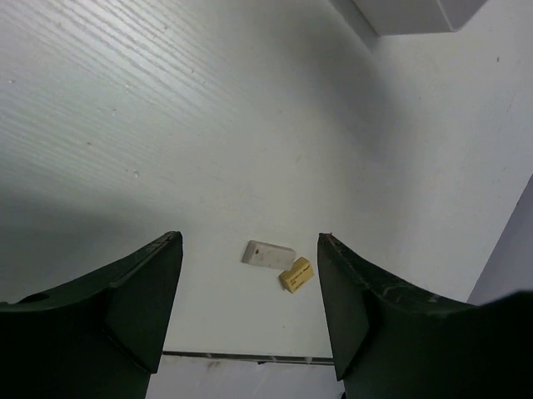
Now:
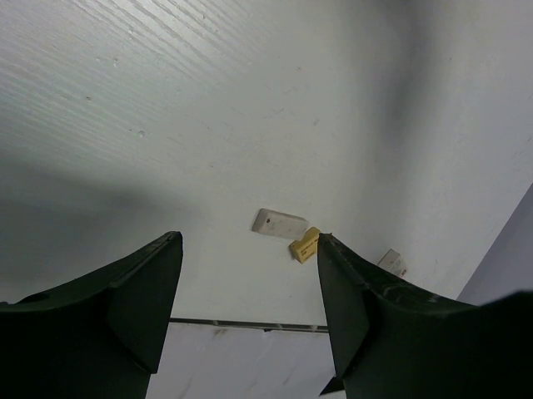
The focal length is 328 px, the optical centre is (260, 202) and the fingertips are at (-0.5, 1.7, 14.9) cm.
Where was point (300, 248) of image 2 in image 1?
[289, 278]
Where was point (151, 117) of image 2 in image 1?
[145, 159]
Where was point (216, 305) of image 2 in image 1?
[208, 338]
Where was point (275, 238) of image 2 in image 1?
[265, 269]
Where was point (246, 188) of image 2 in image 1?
[234, 221]
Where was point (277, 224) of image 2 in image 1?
[266, 255]
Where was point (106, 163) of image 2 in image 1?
[103, 201]
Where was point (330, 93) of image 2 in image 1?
[309, 132]
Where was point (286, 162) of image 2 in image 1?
[271, 196]
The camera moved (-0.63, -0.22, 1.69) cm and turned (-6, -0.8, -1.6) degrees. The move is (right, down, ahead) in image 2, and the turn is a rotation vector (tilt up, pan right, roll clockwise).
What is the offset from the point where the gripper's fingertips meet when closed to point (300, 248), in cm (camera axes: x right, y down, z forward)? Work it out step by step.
Same point in image 1: (289, 278)
Lens distortion: small
Without the rotation = (289, 278) rotated by (6, 0.8, 1.6) degrees = (291, 243)
Parallax in x = 291 - 300 = -9 px, too small to triangulate
Depth ~ 31.6 cm
Right of the camera = (x - centre x) * depth / focal length = (300 - 260) * 31.6 / 328 = 3.9 cm
Down from the camera = (y - centre y) * depth / focal length = (248 - 202) * 31.6 / 328 = 4.4 cm
From the fingertips = (right, down, depth) - fingertips = (3.9, 4.4, 31.6) - (-0.5, 1.7, 14.9) = (4.4, 2.7, 16.7) cm
Between the fingers? no
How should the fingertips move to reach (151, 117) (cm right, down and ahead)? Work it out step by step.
Same point in image 1: (145, 159)
Lens distortion: small
Without the rotation = (145, 159) rotated by (6, 0.8, 1.6) degrees = (150, 121)
Parallax in y = 121 - 117 = 4 px, too small to triangulate
Depth ~ 19.9 cm
Right of the camera = (x - centre x) * depth / focal length = (151 - 260) * 19.9 / 328 = -6.6 cm
Down from the camera = (y - centre y) * depth / focal length = (117 - 202) * 19.9 / 328 = -5.2 cm
From the fingertips = (right, down, depth) - fingertips = (-6.6, -5.2, 19.9) - (-0.5, 1.7, 14.9) = (-6.1, -6.9, 5.0) cm
Between the fingers? no
